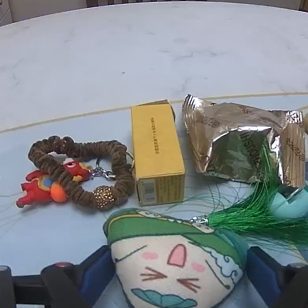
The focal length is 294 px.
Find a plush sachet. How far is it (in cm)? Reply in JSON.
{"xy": [175, 269], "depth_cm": 12.5}
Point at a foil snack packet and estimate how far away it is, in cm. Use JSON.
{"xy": [240, 143], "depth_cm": 18.6}
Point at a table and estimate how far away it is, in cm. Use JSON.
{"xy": [150, 53], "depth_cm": 32.6}
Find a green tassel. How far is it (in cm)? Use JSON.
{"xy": [260, 222], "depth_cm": 18.3}
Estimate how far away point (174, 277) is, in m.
0.123
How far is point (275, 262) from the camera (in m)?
0.126
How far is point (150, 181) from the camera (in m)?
0.177
